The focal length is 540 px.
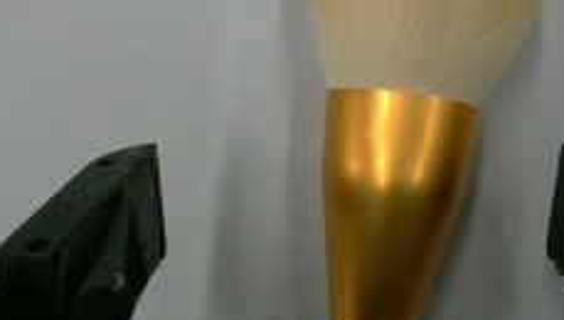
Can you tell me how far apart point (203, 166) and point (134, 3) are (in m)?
0.046

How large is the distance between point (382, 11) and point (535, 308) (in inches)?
2.87

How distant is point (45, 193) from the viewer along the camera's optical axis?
13.9 cm

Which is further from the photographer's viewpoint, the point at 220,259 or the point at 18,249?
the point at 220,259

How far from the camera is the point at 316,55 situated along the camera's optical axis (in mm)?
127

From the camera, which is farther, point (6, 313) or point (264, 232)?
point (264, 232)

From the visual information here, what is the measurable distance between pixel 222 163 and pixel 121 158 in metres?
0.044

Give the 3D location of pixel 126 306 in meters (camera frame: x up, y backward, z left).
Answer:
(-0.021, -0.078, 0.022)

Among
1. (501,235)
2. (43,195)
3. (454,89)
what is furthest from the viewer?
(43,195)

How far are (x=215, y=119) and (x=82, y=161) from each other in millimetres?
36

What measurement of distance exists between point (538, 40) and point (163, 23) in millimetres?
90

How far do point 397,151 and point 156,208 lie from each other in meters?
0.045

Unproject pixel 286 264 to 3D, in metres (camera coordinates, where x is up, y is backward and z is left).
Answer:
(-0.024, -0.126, -0.001)

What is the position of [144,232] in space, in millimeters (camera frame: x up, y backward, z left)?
(-12, -88, 22)

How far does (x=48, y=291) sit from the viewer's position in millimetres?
66

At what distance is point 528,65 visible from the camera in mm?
118

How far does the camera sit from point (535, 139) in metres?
0.117

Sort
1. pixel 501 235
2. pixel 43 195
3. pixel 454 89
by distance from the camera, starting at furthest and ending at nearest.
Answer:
pixel 43 195, pixel 501 235, pixel 454 89

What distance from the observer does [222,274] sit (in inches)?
5.09

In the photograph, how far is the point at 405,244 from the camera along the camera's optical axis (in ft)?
0.328

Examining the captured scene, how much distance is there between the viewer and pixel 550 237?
0.091 m

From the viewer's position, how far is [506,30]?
0.096m

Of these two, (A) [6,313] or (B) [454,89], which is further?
(B) [454,89]
